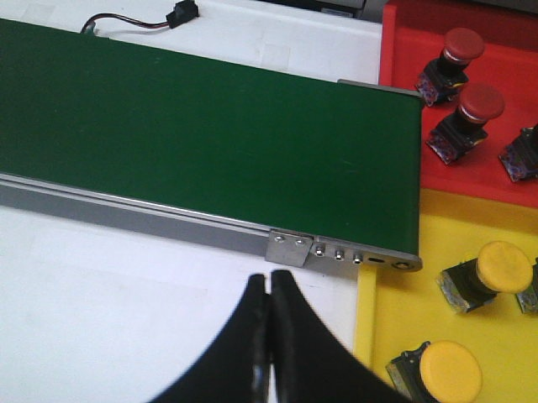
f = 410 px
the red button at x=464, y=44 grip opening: 36 millimetres
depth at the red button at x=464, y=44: 388 millimetres
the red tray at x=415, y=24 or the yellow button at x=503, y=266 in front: The yellow button
